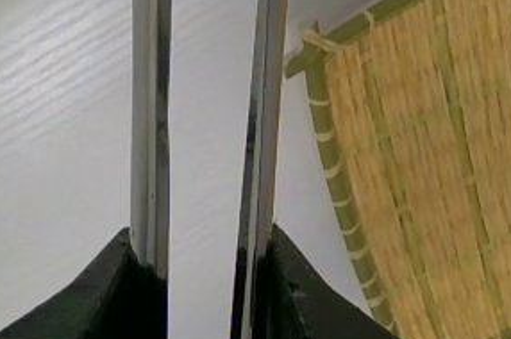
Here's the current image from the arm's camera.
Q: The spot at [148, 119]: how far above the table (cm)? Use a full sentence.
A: Relative to the table, the height of the spot at [148, 119] is 0.0 centimeters.
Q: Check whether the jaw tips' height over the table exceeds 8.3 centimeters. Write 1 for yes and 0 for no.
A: 1.
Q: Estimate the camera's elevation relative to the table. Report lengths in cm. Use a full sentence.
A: The lens's height over the table is 26.1 centimeters.
